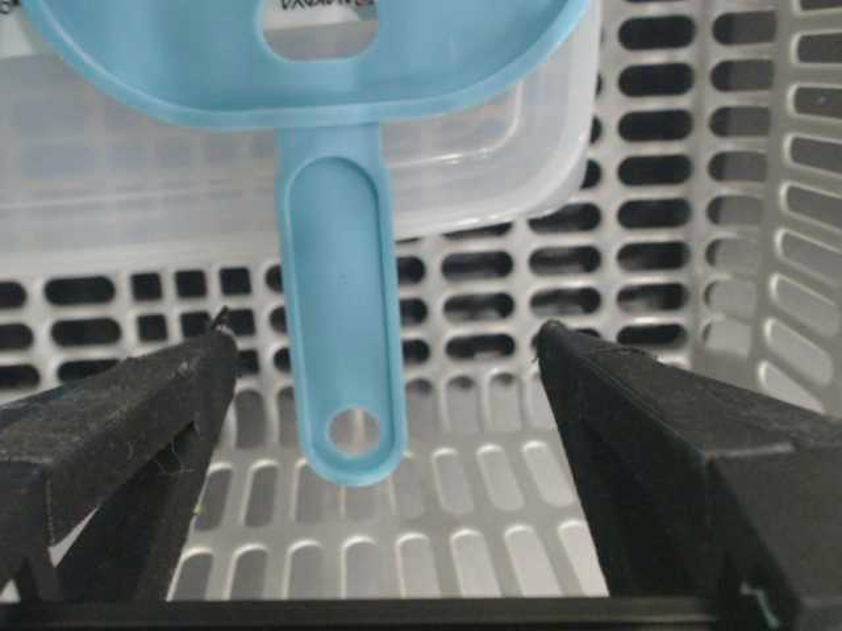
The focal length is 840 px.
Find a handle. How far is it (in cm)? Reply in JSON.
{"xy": [332, 191], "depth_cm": 18.0}
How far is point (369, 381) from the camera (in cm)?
19.2
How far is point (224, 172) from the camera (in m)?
0.18
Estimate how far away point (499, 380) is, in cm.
28.5
